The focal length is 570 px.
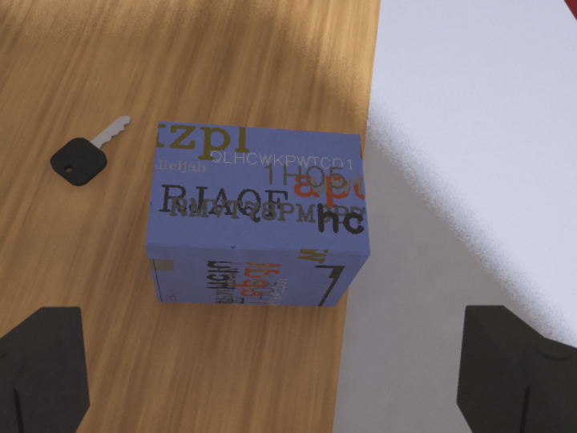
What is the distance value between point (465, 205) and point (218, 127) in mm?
153

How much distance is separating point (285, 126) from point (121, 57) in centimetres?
10.2

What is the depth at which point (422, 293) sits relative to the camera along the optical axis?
28.6cm

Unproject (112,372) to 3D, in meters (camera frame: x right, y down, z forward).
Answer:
(-0.076, 0.068, 0.247)

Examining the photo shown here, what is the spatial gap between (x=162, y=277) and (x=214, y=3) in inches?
7.70

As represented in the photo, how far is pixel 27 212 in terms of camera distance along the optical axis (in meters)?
0.274

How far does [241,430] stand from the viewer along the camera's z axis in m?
0.244

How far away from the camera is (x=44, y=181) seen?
0.928 feet

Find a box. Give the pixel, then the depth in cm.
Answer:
(256,215), 21.5 cm

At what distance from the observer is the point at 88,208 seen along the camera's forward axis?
0.917ft

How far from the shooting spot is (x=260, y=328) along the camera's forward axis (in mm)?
265

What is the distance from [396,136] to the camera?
328mm

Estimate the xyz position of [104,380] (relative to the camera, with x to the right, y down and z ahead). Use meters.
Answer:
(-0.079, 0.071, 0.245)

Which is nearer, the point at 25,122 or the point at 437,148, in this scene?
the point at 25,122

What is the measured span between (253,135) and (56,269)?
114mm

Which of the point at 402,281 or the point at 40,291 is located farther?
the point at 402,281

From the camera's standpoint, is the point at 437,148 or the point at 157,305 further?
the point at 437,148

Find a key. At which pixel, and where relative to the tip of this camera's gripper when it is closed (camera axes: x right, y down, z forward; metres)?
(86, 155), offset (-0.100, -0.058, 0.179)

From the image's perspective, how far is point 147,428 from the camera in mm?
239
